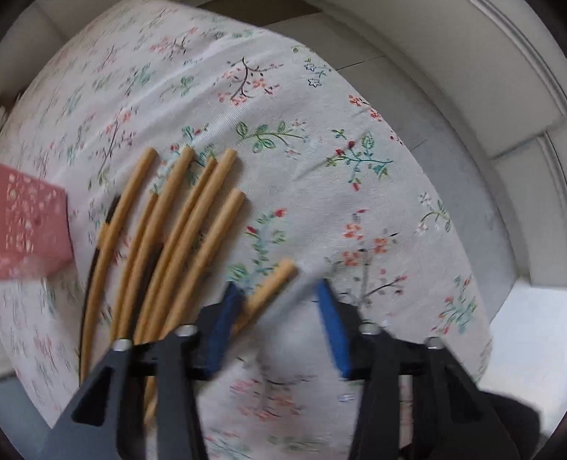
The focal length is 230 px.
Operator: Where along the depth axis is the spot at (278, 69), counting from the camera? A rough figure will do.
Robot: 136 mm
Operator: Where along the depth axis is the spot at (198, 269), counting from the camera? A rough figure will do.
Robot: 119 mm
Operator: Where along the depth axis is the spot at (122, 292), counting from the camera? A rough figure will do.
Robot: 115 mm
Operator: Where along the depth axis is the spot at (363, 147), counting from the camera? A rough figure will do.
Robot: 129 mm
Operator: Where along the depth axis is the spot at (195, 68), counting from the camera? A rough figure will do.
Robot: 137 mm
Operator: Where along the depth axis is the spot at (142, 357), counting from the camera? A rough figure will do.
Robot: 60 mm
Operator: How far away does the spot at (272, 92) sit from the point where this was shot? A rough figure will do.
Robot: 133 mm
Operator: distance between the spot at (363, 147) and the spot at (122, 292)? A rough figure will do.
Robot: 181 mm
